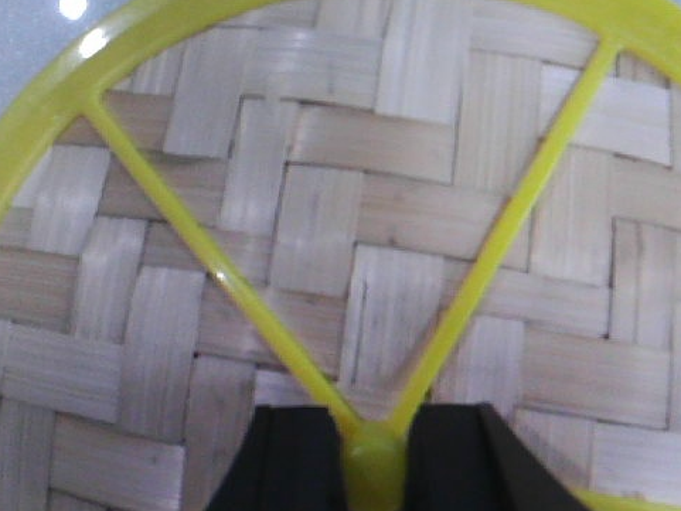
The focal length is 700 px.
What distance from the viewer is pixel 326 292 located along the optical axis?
0.447 feet

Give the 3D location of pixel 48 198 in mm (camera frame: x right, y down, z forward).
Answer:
(-63, -12, 156)

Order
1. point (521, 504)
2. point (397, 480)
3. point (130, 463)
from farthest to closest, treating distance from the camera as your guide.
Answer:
point (130, 463)
point (397, 480)
point (521, 504)

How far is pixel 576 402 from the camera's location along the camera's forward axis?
0.432 feet

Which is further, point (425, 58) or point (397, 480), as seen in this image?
point (425, 58)

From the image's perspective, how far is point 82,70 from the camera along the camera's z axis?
0.158m

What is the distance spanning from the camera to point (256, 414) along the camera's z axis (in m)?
0.108

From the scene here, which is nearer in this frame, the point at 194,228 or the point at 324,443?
the point at 324,443

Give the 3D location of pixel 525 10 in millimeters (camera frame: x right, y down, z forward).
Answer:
(39, -52, 148)

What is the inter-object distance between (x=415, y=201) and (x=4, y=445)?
4.02 inches

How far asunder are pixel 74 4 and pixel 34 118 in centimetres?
3.9

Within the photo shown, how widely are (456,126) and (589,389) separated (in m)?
0.058

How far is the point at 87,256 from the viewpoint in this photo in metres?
0.150

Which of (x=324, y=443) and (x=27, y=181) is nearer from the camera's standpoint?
(x=324, y=443)

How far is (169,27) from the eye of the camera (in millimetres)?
157

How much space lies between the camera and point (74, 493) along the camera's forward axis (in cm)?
14.7

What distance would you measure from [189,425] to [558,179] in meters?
0.088

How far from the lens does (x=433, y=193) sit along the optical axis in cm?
13.8

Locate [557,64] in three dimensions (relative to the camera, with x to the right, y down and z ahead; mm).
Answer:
(45, -40, 145)

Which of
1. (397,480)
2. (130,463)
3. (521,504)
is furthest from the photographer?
(130,463)

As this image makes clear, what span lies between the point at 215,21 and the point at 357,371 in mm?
82

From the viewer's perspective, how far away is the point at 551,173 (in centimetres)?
13.9

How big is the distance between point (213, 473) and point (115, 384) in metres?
0.027
